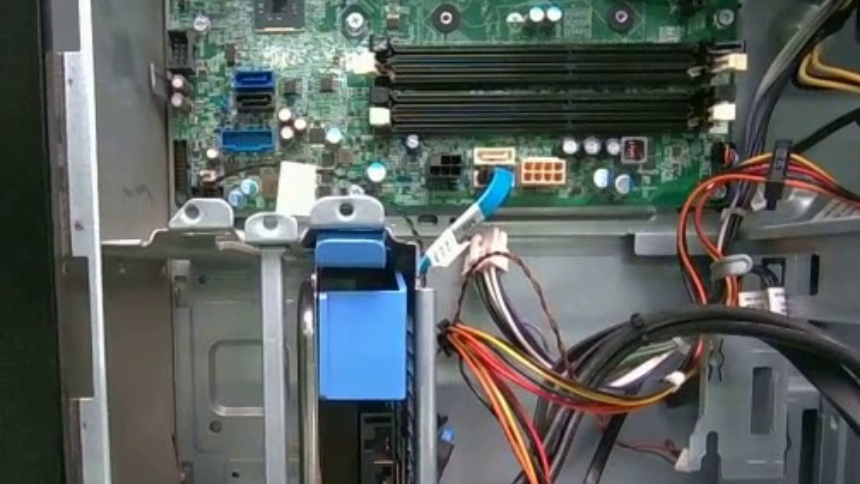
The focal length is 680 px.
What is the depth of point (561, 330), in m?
0.314
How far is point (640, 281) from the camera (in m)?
0.312
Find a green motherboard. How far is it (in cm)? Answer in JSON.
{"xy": [306, 23], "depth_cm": 29.3}
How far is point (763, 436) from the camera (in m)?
0.263
